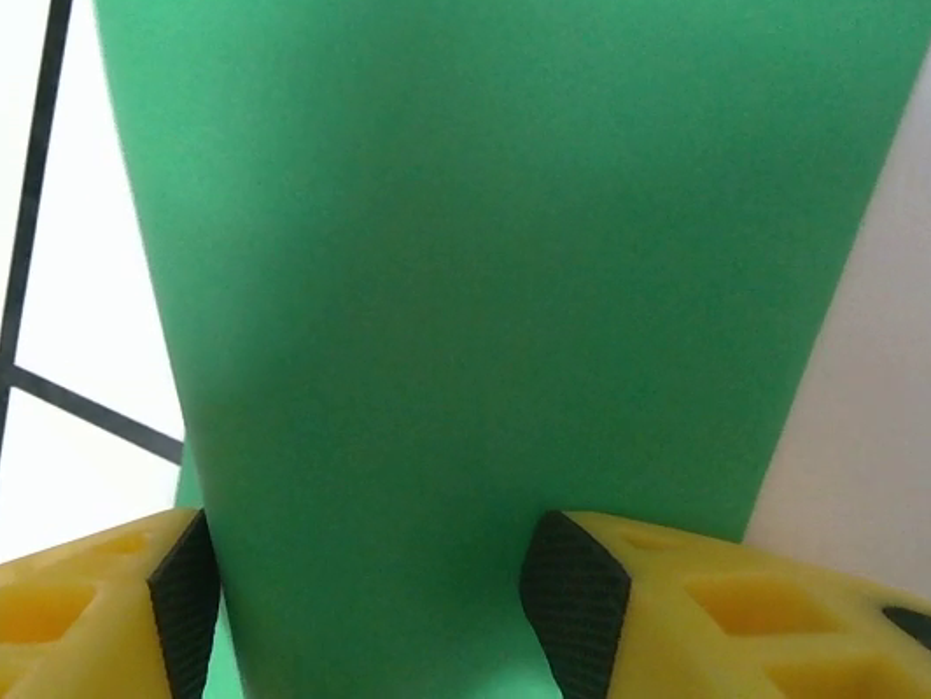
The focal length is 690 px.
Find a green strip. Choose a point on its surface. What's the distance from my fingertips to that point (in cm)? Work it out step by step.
Where the fingertips would meet: at (387, 541), depth ≈ 9.3 cm
Green strip: at (506, 146), depth ≈ 8.0 cm
Ahead = object depth - fingertip depth = 8.0 - 9.3 = -1.3 cm
Right of the fingertips ≈ 1.3 cm
Down from the fingertips ≈ -5.0 cm
Total distance = sqrt(ahead^2 + right^2 + down^2) = sqrt((-1.3)^2 + 1.3^2 + (-5.0)^2) = 5.3 cm
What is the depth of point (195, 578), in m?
0.09
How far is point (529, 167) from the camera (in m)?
0.08
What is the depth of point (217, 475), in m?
0.10
